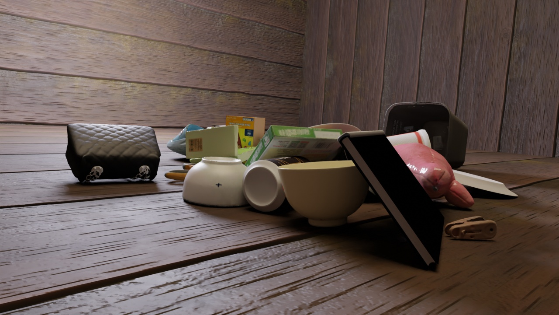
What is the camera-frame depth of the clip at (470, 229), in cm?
49.0
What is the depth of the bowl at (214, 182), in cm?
61.4
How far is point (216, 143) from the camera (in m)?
0.866
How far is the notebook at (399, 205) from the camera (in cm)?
47.3
